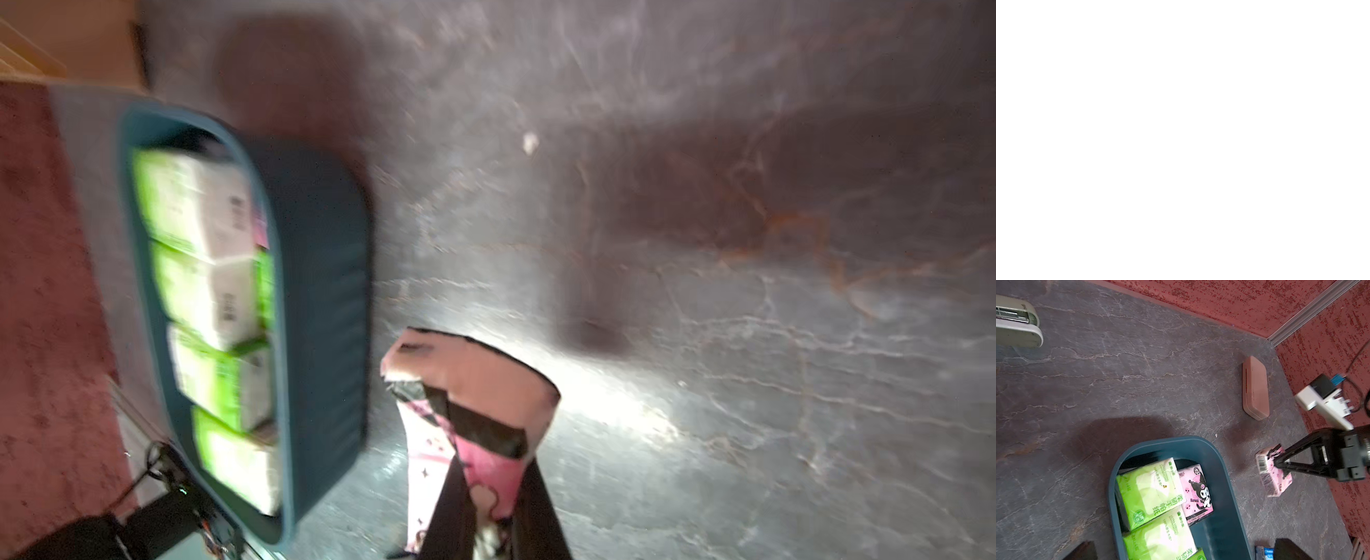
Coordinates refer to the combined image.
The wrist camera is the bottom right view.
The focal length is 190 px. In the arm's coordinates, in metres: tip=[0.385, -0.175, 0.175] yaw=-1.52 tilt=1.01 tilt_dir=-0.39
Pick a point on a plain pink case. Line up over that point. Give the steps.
Plain pink case: pixel (1254, 388)
Where the gripper would land: (1124, 539)
Offset right in the image ≈ 0.294 m
Offset up in the image ≈ 0.308 m
Image right, in the arm's axes = (cos(yaw), sin(yaw)) = (cos(-1.52), sin(-1.52)) = (0.051, -0.999)
Image up, in the arm's axes = (-sin(yaw), cos(yaw)) = (0.999, 0.051)
Move = offset right × image right + offset up × image up = 0.294 × (0.051, -0.999) + 0.308 × (0.999, 0.051) = (0.323, -0.278) m
New position = tip + move = (0.385, -0.175) + (0.323, -0.278) = (0.708, -0.453) m
Distance to move = √(0.323² + (-0.278)²) = 0.426 m
Lined up already (within 0.02 m)? 0.426 ≥ 0.02, so no
